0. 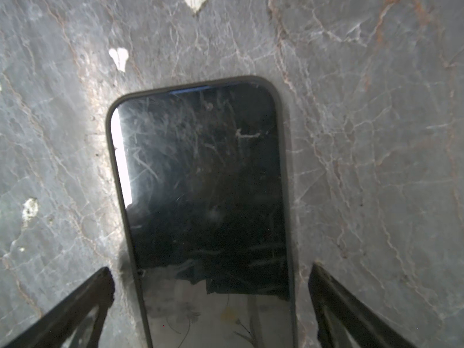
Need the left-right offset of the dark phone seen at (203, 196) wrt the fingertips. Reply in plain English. The side-to-side move that centers the gripper on the dark phone seen at (203, 196) is 0.1 cm to the left.
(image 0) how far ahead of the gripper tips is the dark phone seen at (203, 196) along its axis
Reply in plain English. For the fingertips to be even with the dark phone seen at (203, 196), the arm must advance 1.1 cm.
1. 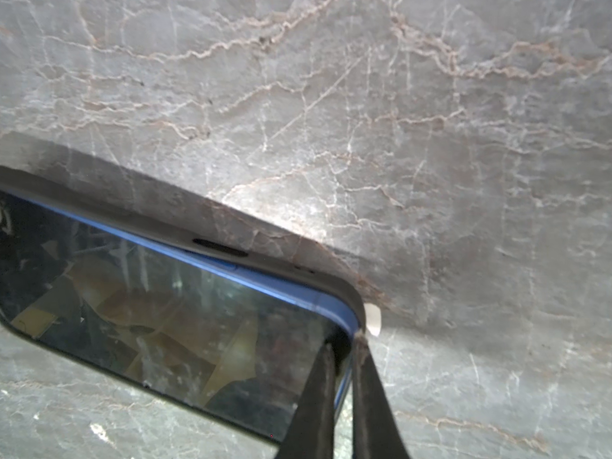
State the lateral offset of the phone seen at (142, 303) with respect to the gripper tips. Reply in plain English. The off-center distance of the phone seen at (142, 303) from the gripper centerline is 7.1 cm to the left.
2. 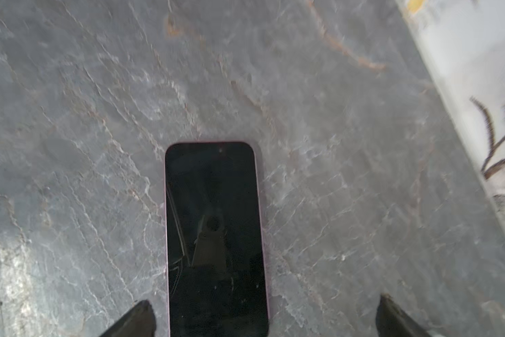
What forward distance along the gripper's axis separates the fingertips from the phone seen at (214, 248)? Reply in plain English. The phone seen at (214, 248) lies ahead of the gripper tips, along the gripper axis, by 7.4 cm.
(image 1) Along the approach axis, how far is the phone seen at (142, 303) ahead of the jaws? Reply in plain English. Counting only the direction the gripper points, the phone seen at (142, 303) is ahead of the jaw tips by 2.0 cm.
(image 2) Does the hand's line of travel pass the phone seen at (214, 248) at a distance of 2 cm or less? No
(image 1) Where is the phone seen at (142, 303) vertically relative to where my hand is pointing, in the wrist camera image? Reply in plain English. In the wrist view, the vertical jog that puts the tool tip in line with the phone seen at (142, 303) is 0.3 cm up.
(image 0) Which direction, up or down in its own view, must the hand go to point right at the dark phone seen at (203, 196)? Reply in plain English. To be aimed dead at the dark phone seen at (203, 196), I should move in my camera view up.
